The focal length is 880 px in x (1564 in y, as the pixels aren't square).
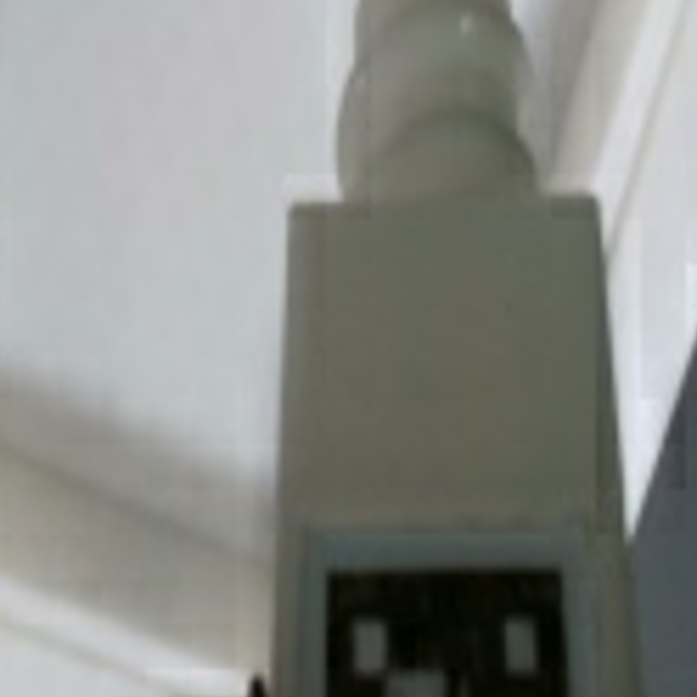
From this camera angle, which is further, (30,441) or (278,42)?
(30,441)

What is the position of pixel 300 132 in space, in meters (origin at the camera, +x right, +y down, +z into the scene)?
(-0.011, -0.028, 0.202)

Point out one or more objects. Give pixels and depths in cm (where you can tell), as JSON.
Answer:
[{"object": "tagged white leg", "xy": [446, 469]}, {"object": "socketed panel", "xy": [81, 19], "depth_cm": 19.5}]

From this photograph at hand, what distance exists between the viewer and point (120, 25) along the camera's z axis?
0.196 meters

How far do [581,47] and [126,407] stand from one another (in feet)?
0.395

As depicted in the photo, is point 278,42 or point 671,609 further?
point 671,609

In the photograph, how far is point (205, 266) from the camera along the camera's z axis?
8.37 inches

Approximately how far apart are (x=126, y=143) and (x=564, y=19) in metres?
0.100

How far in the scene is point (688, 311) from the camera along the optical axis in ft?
0.656

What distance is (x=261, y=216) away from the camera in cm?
20.8

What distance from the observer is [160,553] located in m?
0.233

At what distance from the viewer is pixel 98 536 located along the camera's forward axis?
23.0cm

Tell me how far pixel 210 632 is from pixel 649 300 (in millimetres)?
116

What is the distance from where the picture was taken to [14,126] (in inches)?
7.99

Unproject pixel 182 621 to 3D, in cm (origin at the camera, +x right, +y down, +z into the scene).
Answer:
(-4.2, 3.9, 22.7)

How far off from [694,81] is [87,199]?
13.7cm

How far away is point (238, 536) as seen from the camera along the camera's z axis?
235 millimetres

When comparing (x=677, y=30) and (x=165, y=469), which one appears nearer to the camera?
(x=677, y=30)
